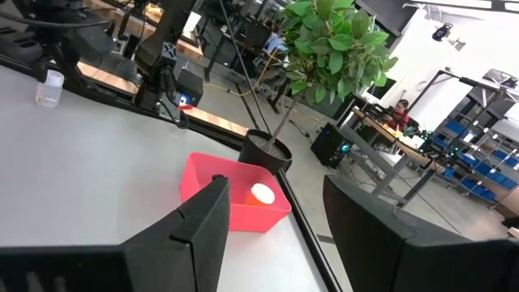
Prompt: Give me the in-plane correction for aiming the gripper at the white cap at (262, 191). Answer in centimeters. Format: JSON Positive means right and up.
Response: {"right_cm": -0.5, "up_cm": -19.1}

Prompt: What lateral correction lines the TCP up with the pink-red bin at (253, 218)? Answer in centimeters. Format: JSON Positive means right.
Response: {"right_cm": -2.0}

Prompt: Would a 58 centimeters advance of the TCP along its approach vector fall short of the white cap at (262, 191)? Format: JSON
Response: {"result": false}

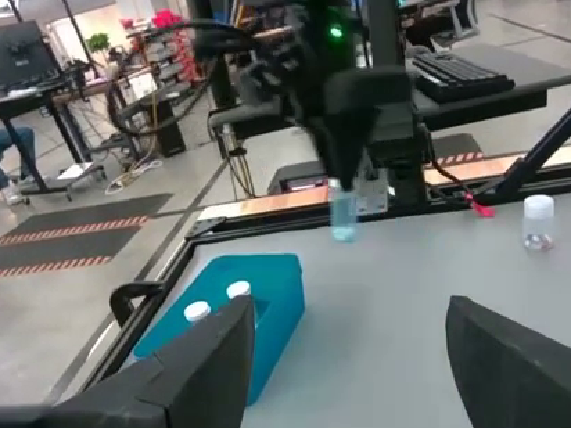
Prompt: What lateral correction lines the TCP up with the white cap at (190, 310)? Answer in centimeters. Format: JSON Count right as positive.
Response: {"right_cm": -14.7}

Prompt: Would a 20 centimeters advance of the TCP along its approach vector fall short of the white cap at (190, 310)? Format: JSON
Response: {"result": true}

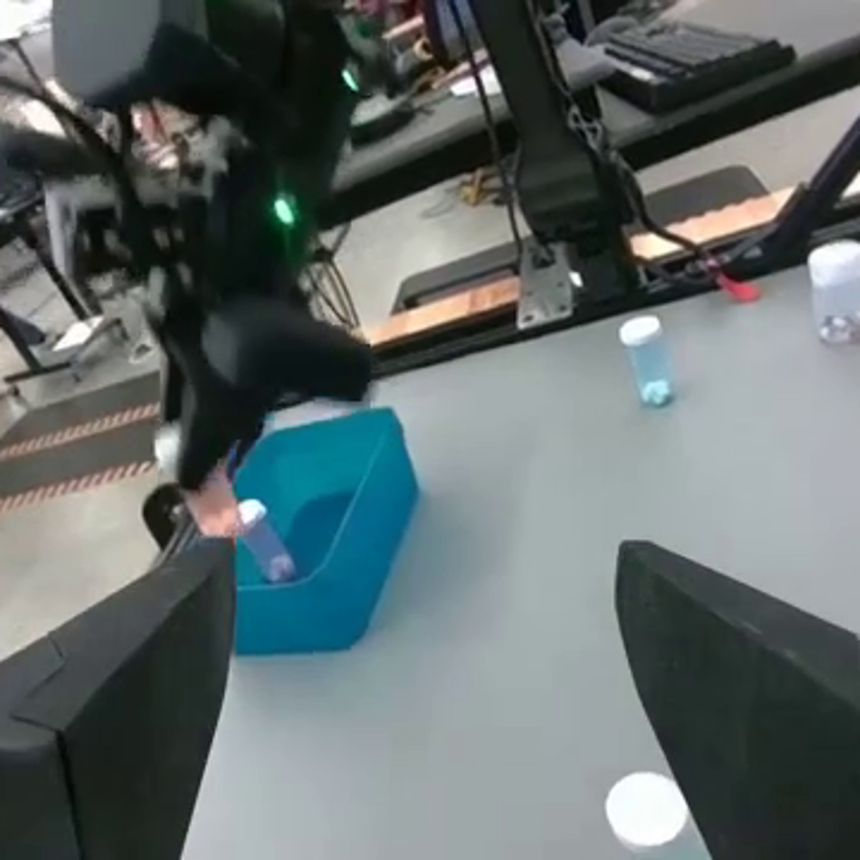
Prompt: What lateral correction lines the TCP up with the white round cap at (646, 803)? Answer in centimeters. Format: JSON Use signs: + is right.
Response: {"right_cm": 9.5}

Prompt: Would a 20 centimeters advance of the TCP along its approach vector fall short of the white round cap at (646, 803)? Format: JSON
Response: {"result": false}

